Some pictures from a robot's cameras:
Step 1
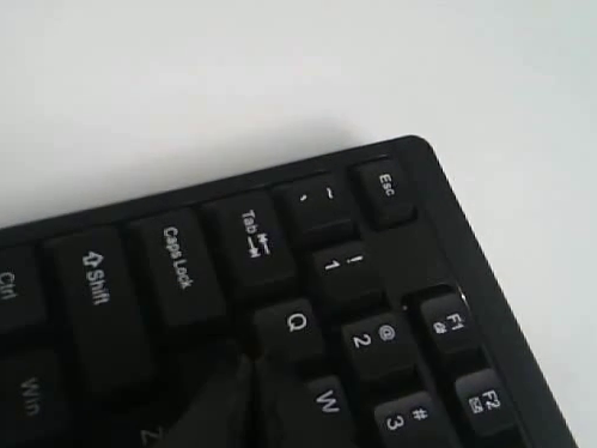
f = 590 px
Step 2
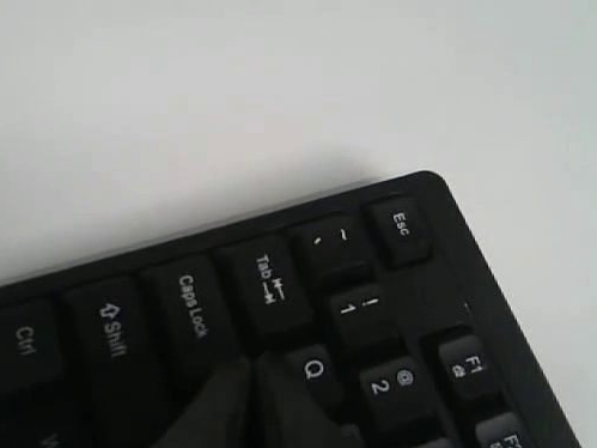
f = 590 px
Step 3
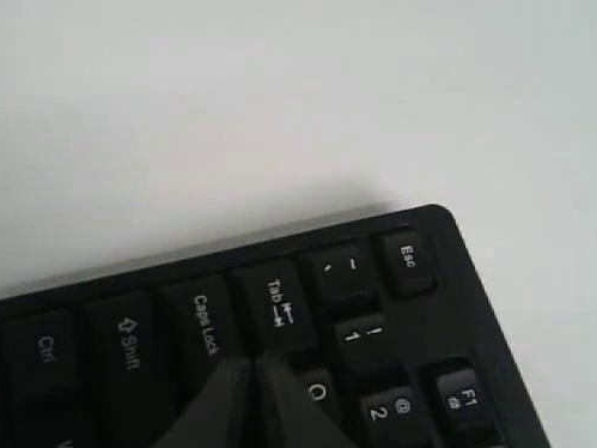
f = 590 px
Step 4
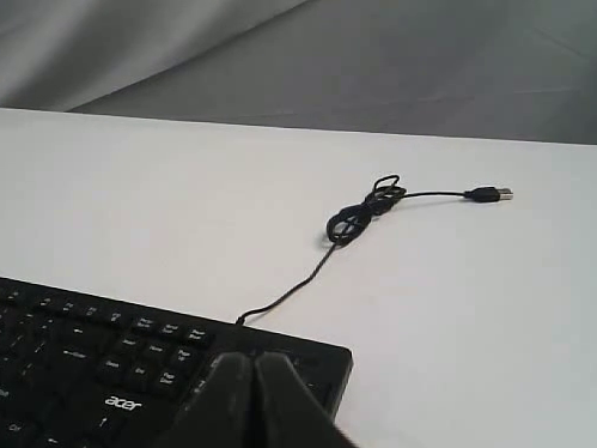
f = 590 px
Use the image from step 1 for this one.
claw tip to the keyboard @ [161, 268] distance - 4 cm.
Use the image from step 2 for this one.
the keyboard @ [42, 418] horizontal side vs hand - Left.
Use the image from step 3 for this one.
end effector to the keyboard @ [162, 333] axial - 3 cm.
